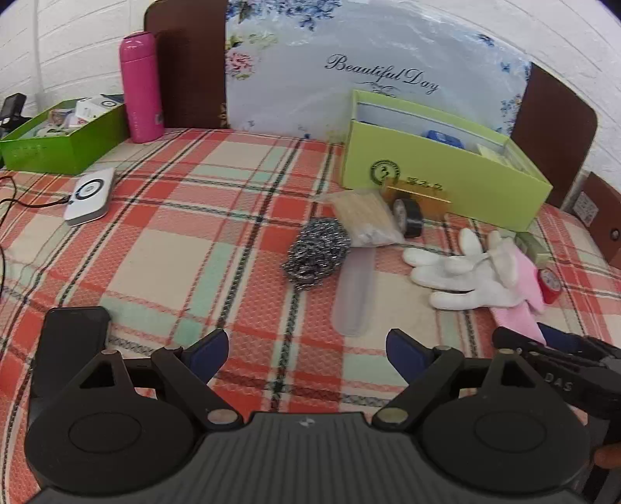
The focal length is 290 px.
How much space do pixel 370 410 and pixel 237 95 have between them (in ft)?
1.51

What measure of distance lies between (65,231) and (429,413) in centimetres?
36.0

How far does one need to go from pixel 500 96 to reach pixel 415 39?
0.542 feet

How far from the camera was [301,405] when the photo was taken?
16.8cm

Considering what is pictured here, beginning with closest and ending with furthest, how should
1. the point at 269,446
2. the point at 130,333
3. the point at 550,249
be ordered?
the point at 269,446
the point at 130,333
the point at 550,249

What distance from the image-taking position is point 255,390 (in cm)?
17.2

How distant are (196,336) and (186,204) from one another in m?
0.16

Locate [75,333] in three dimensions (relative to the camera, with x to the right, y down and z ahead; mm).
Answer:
(-178, 55, 165)

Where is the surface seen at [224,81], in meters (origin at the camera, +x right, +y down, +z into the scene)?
(-0.132, -0.291, 0.384)

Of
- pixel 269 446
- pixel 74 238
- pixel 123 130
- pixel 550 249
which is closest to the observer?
pixel 269 446

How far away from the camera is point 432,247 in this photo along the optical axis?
0.28m

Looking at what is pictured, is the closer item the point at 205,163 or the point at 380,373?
the point at 380,373

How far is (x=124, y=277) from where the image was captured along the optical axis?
0.22 m

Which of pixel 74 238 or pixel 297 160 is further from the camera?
pixel 297 160

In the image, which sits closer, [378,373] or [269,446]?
[269,446]

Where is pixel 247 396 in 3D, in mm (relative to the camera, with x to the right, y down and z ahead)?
(-38, 86, 169)

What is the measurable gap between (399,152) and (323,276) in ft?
0.55

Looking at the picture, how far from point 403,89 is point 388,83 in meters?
0.02

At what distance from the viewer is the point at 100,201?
0.26m

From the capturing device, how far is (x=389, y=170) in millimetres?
303

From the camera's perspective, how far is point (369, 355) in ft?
0.65

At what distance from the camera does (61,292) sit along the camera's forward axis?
0.19m

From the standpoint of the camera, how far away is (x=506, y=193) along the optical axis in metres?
0.29
